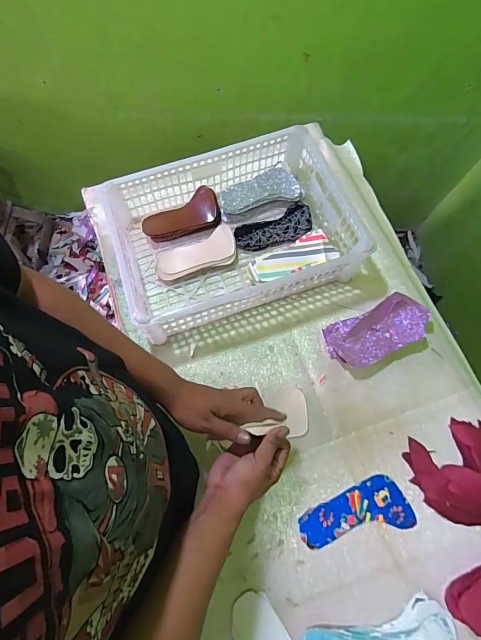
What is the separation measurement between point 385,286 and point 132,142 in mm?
924

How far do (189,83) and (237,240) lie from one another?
0.511m

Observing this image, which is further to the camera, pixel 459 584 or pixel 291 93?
pixel 291 93

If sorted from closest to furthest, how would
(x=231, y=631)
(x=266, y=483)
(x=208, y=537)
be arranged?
(x=208, y=537) → (x=266, y=483) → (x=231, y=631)

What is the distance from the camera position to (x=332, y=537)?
65.1cm

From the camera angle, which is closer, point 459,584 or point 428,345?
point 459,584

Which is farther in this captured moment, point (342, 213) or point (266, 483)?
point (342, 213)

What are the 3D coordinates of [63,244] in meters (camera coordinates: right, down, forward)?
(-0.796, -0.354, 1.497)

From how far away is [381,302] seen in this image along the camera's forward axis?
27.96 inches

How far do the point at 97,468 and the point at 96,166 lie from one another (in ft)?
4.175

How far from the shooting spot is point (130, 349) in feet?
1.652

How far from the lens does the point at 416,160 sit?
117.2 cm

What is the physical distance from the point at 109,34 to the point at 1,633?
1.060 m

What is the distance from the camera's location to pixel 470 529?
66.9cm

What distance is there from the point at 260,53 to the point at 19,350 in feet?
3.022

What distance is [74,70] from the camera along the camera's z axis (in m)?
0.858

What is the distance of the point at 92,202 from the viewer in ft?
2.625

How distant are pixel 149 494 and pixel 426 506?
0.498 meters

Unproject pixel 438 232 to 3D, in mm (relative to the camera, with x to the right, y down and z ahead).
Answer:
(741, -363, 1437)

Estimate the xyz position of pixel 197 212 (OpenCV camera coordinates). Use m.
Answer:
(-0.098, -0.246, 0.755)

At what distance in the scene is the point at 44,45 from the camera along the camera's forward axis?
794 mm

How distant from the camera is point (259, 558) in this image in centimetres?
64.3

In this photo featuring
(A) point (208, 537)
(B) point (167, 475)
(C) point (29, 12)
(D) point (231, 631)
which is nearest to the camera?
(B) point (167, 475)
